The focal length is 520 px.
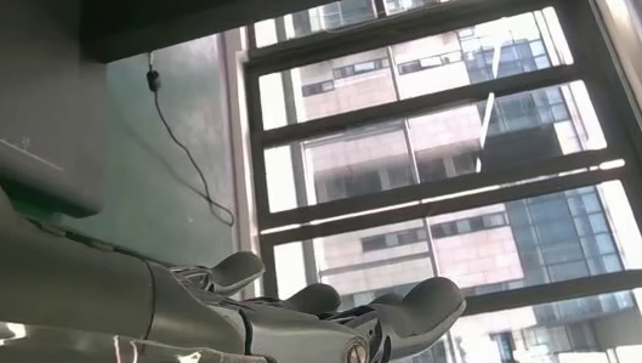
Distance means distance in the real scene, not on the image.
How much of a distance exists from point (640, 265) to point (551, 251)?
41.2 cm

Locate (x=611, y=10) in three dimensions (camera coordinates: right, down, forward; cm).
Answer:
(174.2, -102.9, 307.5)

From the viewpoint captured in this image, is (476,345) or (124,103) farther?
(476,345)

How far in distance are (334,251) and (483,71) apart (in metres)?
1.46

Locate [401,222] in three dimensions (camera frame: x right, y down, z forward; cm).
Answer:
(47.3, 24.1, 309.7)

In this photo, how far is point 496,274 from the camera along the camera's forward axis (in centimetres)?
283.4

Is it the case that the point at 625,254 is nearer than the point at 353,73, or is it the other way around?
the point at 625,254

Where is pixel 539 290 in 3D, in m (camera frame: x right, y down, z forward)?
(1.138, 0.567, 2.731)

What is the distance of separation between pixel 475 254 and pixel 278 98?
67.47 inches

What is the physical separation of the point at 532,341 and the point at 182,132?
8.065ft

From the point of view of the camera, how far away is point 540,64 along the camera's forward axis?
313.8 centimetres

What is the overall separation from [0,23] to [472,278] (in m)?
2.78

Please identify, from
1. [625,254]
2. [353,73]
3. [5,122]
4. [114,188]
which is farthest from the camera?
[353,73]

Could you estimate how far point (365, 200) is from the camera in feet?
10.46

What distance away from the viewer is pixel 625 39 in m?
2.99

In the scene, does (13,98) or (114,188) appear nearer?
(13,98)

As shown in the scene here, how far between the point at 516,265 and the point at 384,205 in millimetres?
807

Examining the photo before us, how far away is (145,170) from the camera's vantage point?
0.64 metres

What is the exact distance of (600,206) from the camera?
2.76 meters

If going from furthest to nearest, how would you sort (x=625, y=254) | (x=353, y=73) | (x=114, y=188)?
(x=353, y=73), (x=625, y=254), (x=114, y=188)

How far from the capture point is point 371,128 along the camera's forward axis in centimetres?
336.9

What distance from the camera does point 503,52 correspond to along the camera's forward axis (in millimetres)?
3244

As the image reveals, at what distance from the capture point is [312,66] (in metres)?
3.70
